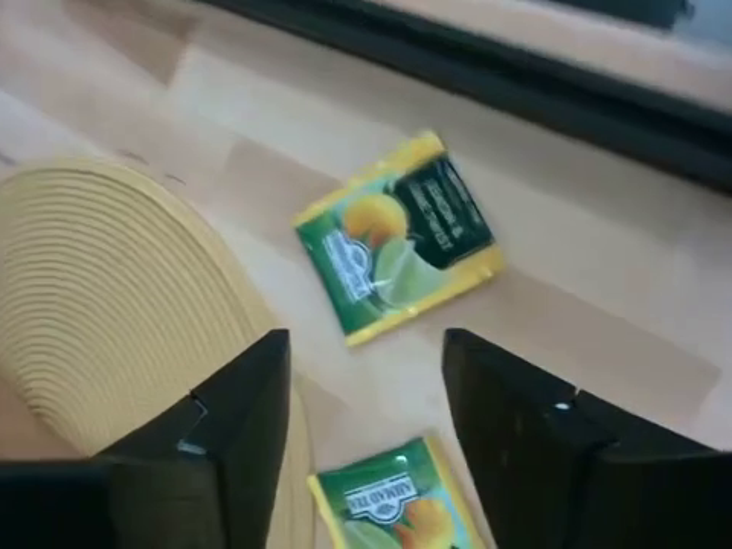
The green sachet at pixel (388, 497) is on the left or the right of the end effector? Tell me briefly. Pretty sure it's right.
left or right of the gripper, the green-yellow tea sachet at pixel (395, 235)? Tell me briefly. It's right for the green-yellow tea sachet at pixel (395, 235).
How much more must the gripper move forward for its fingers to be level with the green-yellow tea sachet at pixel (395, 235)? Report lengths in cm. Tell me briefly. Approximately 11.1 centimeters.
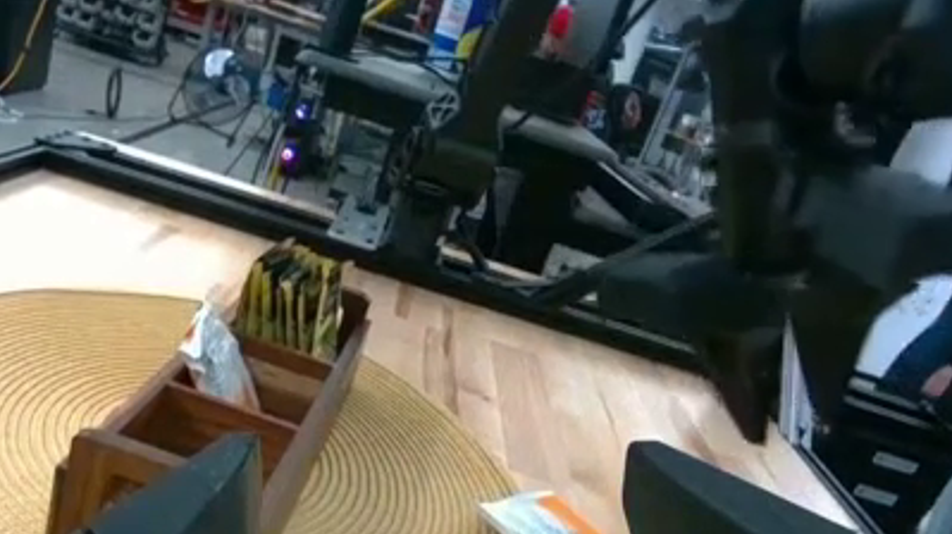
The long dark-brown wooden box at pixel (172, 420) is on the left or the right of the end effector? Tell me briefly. Pretty sure it's left.
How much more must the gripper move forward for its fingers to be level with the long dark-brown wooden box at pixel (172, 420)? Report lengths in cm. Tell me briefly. Approximately 22.2 centimeters.
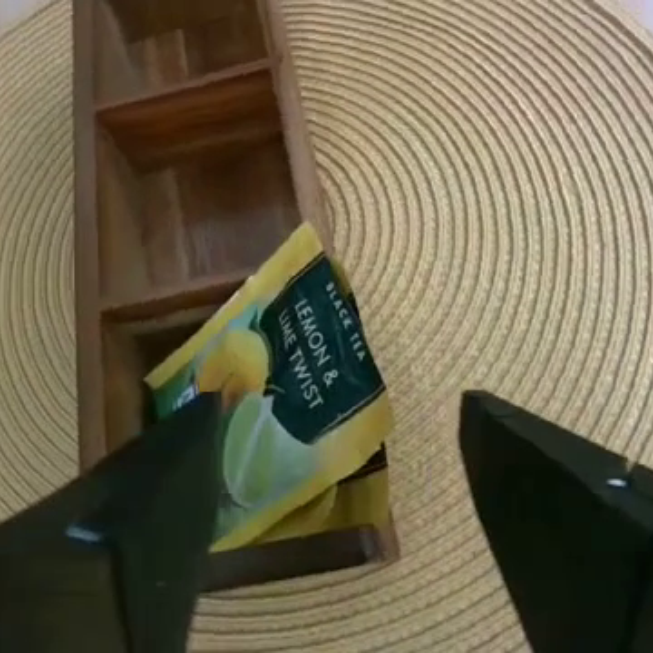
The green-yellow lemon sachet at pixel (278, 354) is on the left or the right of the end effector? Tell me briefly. Pretty sure it's left.
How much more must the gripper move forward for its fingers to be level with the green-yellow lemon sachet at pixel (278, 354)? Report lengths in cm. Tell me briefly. Approximately 4.5 centimeters.
